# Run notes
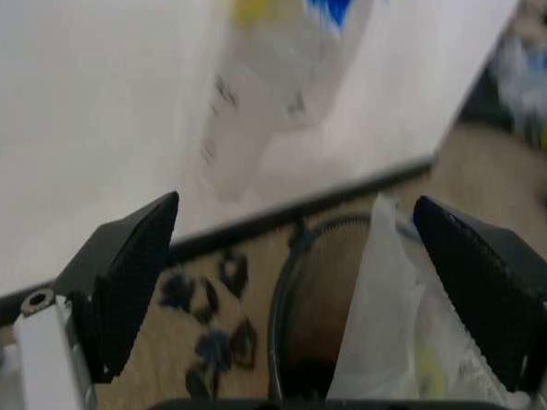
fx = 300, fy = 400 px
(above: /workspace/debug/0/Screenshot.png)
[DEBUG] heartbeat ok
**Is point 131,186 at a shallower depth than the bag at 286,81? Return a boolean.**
False

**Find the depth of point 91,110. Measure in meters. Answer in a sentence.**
Point 91,110 has a depth from the camera of 0.331m.

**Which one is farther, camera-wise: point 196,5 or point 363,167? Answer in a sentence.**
Of point 196,5 and point 363,167, the more remote from the camera is point 363,167.

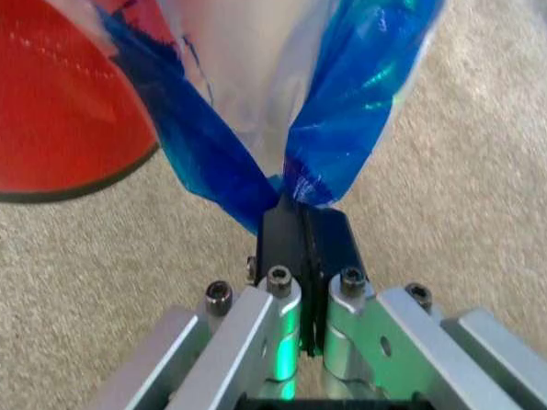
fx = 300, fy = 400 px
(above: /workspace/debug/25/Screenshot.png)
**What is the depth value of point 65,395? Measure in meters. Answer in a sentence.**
As far as I can tell, point 65,395 is 0.253m from the camera.

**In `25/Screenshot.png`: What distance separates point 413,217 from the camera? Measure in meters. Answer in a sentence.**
The camera sees point 413,217 at a depth of 0.347m.

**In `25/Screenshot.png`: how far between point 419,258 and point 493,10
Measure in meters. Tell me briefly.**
Straight-line distance, point 419,258 to point 493,10: 0.391m.

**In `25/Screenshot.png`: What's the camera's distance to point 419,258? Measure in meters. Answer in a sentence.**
The camera sees point 419,258 at a depth of 0.330m.

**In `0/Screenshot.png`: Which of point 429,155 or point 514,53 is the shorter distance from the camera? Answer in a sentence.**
Between point 514,53 and point 429,155, the nearer to the camera turns out to be point 429,155.

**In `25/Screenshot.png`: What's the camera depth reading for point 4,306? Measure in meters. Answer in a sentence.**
Along the camera's viewing axis, point 4,306 is 0.273m out.

